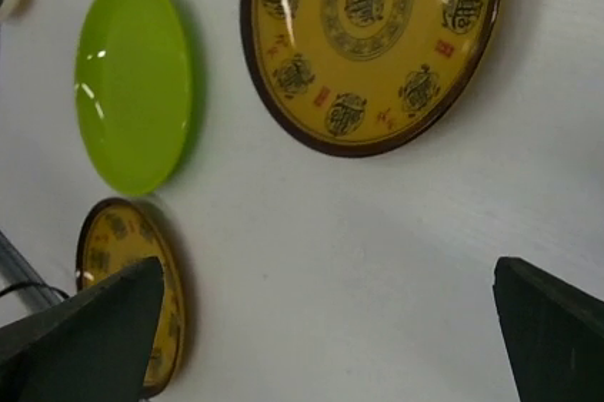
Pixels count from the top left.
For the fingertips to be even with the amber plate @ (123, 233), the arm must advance 17.8 cm.
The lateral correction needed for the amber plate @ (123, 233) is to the left.
